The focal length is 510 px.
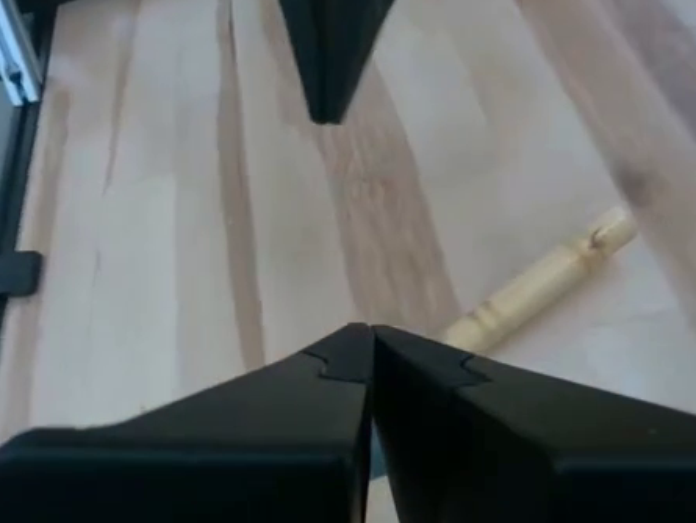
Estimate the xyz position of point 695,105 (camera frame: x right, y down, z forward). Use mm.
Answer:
(173, -78, 260)

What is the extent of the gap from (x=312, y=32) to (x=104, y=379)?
186mm

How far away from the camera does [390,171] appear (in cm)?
27.0

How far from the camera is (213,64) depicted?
1.086 feet

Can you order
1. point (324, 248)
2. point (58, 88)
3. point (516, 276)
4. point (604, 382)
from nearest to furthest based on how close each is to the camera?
point (604, 382), point (516, 276), point (324, 248), point (58, 88)

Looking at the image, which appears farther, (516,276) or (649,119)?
(649,119)

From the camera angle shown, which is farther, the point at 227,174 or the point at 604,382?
the point at 227,174

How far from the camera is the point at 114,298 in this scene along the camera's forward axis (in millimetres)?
259

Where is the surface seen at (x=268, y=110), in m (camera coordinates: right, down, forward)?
(-0.048, -0.091, 0.304)

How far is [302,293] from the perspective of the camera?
24.4 cm

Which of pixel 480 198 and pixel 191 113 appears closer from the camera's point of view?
pixel 480 198

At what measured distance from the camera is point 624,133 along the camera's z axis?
25.9 cm

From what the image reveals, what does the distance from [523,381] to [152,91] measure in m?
0.33

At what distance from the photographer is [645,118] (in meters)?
0.26

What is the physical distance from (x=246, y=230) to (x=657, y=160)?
0.20 meters

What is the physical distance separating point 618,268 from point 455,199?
0.08 metres

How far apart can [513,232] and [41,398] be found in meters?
0.24

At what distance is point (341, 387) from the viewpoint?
0.205 ft

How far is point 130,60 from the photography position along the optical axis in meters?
0.35

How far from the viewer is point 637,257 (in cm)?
22.9

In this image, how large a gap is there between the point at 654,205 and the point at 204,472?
25.6cm

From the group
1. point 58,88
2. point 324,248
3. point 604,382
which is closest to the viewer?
point 604,382

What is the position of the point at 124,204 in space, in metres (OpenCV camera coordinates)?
(-0.130, -0.033, 0.287)
